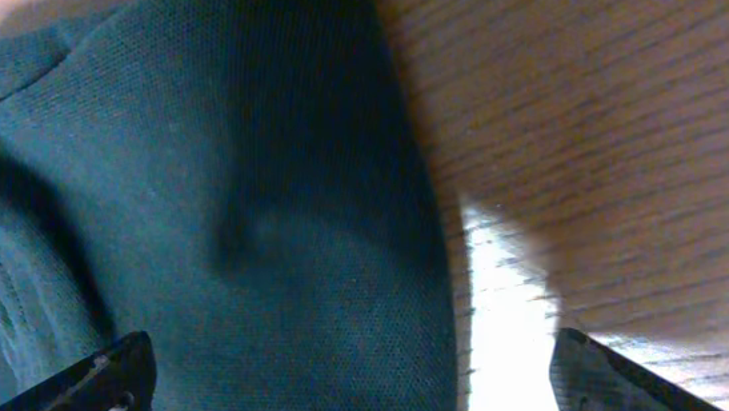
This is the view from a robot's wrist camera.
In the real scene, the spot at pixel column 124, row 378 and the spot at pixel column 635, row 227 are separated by 10.7 cm, point to point.
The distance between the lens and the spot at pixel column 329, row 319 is 11.3 cm.
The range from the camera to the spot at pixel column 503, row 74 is 9.2 cm.
